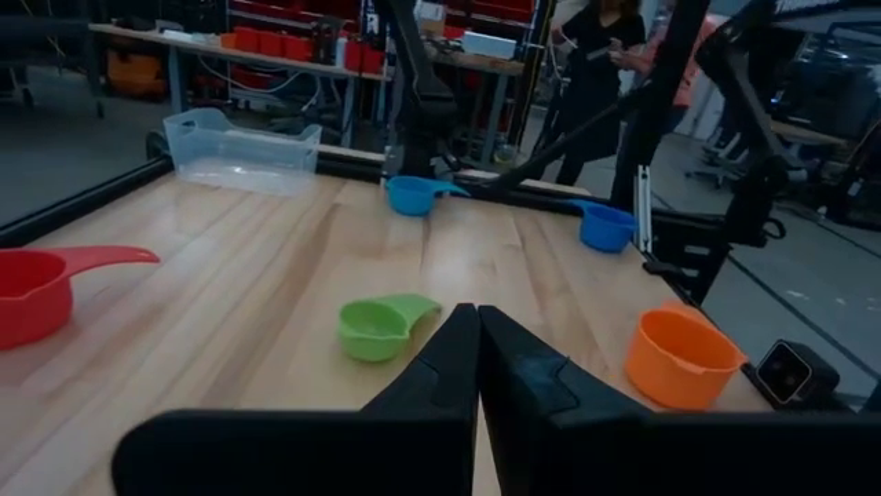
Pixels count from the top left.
The remaining forward travel before the fingers are even with the green cup is 248 mm.
The arm's lateral step to align the jaws with the green cup is 68 mm to the left.
